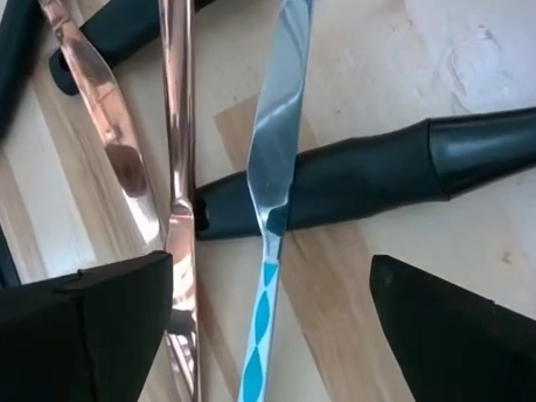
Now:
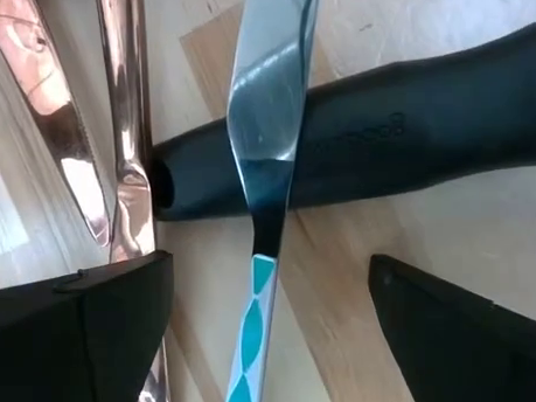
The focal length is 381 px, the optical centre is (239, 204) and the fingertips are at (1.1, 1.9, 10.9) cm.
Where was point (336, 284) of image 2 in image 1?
[323, 287]
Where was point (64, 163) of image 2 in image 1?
[131, 199]
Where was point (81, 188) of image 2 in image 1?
[141, 216]
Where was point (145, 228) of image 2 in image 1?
[188, 246]
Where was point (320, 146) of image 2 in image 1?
[307, 189]
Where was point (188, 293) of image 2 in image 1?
[217, 295]
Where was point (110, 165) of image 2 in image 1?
[165, 201]
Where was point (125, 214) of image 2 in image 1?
[174, 236]
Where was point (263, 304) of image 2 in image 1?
[270, 295]
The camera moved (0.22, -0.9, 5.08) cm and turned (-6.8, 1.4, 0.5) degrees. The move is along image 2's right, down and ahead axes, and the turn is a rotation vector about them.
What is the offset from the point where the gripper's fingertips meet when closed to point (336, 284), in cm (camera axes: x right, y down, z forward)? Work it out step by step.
Match in image 1: (323, 287)
Lens distortion: small
Without the rotation = (323, 287) rotated by (6.8, -1.4, -0.5) degrees = (312, 240)
Parallax in y = 240 - 284 = -44 px
Pixels from centre = 240 - 204 = 36 px
Depth = (focal length · move down - pixels from centre · move ahead) / parallax = (381 · (-0.9) - 36 · 5.08) / (-44) = (-342.9 - 182.88) / (-44) = -525.78 / (-44) = 11.9 cm
Right of the camera = (x - centre x) · depth / focal length = (336 - 239) · 11.9 / 381 = 3.0 cm
Down from the camera = (y - centre y) · depth / focal length = (284 - 204) · 11.9 / 381 = 2.5 cm
From the fingertips = (right, down, depth) - fingertips = (3.0, 2.5, 11.9) - (1.1, 1.9, 10.9) = (1.9, 0.6, 1.0) cm
Between the fingers? maybe
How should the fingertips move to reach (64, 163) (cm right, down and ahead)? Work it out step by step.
Match in image 1: (131, 199)
Lens distortion: small
Without the rotation = (131, 199) rotated by (6.8, -1.4, -0.5) degrees = (120, 154)
Parallax in x = 120 - 64 = 56 px
Pixels from centre = 120 - 239 = -119 px
Depth = (focal length · move right - pixels from centre · move ahead) / parallax = (381 · 0.22 - (-119) · 5.08) / 56 = (83.82 - (-604.52)) / 56 = 688.34 / 56 = 12.3 cm
Right of the camera = (x - centre x) · depth / focal length = (64 - 239) · 12.3 / 381 = -5.6 cm
Down from the camera = (y - centre y) · depth / focal length = (163 - 204) · 12.3 / 381 = -1.3 cm
From the fingertips = (right, down, depth) - fingertips = (-5.6, -1.3, 12.3) - (1.1, 1.9, 10.9) = (-6.7, -3.2, 1.4) cm
Between the fingers? no
